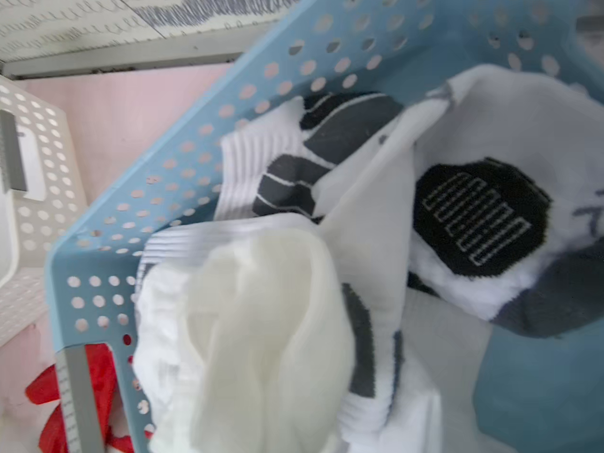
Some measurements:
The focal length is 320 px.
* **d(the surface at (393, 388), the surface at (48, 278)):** 8.3 in.
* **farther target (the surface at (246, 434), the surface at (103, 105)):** The surface at (103, 105).
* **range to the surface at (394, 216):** 4.6 in.
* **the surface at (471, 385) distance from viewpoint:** 6.8 in.
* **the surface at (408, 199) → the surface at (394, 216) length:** 0.3 in.
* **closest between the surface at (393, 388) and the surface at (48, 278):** The surface at (393, 388).
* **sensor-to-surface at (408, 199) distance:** 4.7 in.
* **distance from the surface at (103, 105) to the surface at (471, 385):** 14.8 in.
